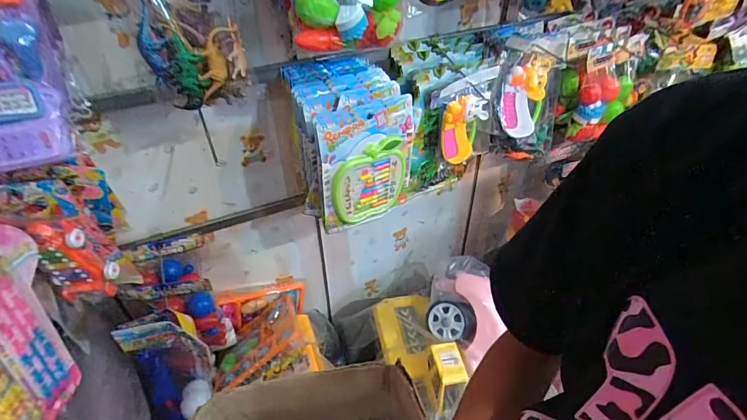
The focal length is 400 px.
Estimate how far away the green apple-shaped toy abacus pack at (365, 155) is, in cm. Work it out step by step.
Edges: (366, 103), (366, 222)
Actual size ≈ 25.2 cm
Apparent size = 222 - 103 = 119 px
Distance from the camera = focal length * actual size / apparent size = 400 * 25.2 / 119 = 84.7 cm
